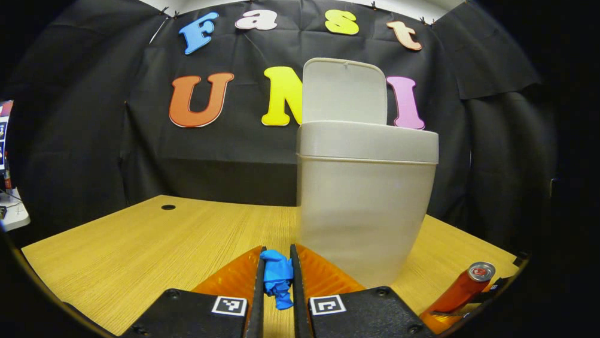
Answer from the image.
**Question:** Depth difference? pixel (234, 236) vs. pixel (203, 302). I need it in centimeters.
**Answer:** 36.0 cm

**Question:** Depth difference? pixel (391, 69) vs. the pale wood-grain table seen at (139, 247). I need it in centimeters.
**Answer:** 43.5 cm

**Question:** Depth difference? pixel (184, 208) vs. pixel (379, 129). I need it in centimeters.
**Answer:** 35.3 cm

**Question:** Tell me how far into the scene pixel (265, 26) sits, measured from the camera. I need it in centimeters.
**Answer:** 66.2 cm

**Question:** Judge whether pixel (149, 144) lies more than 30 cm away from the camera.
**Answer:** yes

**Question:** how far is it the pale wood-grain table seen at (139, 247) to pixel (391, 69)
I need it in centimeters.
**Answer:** 113.0 cm

